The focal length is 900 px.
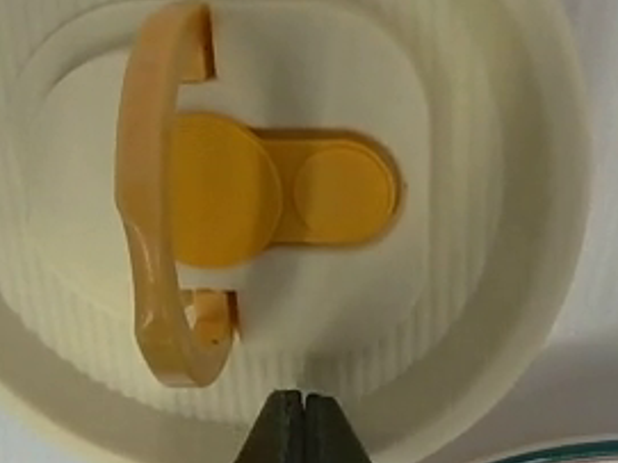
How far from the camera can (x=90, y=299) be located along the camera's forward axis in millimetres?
149

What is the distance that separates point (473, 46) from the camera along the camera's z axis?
4.71 inches

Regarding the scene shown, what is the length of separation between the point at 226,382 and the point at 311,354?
0.016 meters

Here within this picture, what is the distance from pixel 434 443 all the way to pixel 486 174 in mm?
45

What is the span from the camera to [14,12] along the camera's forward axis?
0.134 metres

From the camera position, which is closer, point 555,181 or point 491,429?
point 555,181

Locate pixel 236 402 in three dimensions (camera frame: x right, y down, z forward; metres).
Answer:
(-0.012, 0.029, 0.149)

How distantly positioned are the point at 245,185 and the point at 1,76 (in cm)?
4.2

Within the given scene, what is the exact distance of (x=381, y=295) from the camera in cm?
13.6

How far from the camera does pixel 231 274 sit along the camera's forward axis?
138 millimetres

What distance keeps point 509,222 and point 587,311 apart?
78mm

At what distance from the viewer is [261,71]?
0.127m

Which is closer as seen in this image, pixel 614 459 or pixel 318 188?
pixel 318 188

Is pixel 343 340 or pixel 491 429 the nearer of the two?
pixel 343 340

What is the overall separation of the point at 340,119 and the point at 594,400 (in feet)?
0.363

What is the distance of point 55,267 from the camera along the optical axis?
148mm

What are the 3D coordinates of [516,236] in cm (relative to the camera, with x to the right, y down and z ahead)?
(3.0, 0.1, 12.8)

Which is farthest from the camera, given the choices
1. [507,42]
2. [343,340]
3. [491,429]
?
[491,429]

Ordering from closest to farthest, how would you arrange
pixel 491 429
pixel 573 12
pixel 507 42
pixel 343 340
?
pixel 507 42
pixel 343 340
pixel 573 12
pixel 491 429

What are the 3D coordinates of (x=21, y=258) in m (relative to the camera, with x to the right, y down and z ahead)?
(-0.048, 0.005, 0.150)

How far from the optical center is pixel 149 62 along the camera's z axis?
121 millimetres

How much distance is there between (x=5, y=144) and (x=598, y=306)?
12.7cm

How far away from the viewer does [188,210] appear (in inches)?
5.26
